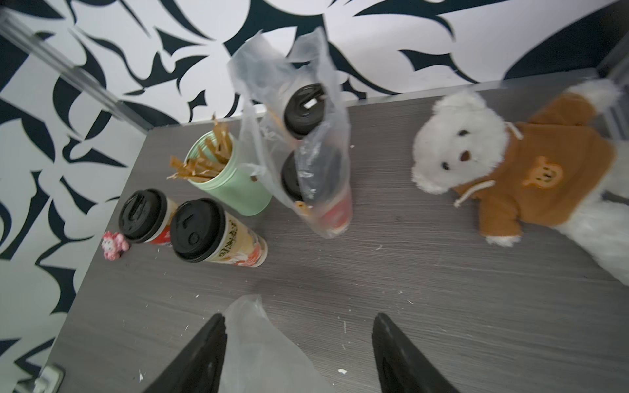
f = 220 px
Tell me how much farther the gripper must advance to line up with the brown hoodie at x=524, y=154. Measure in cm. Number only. 22.2
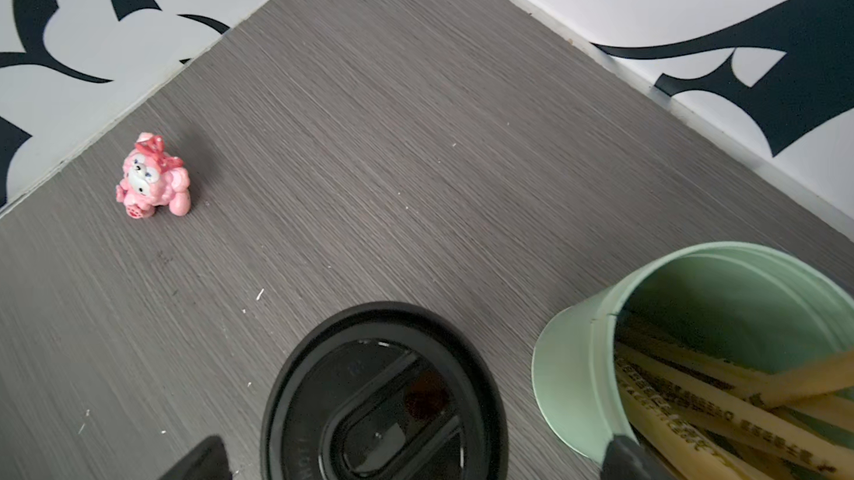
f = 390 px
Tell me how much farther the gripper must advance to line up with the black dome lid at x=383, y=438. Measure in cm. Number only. 2.6
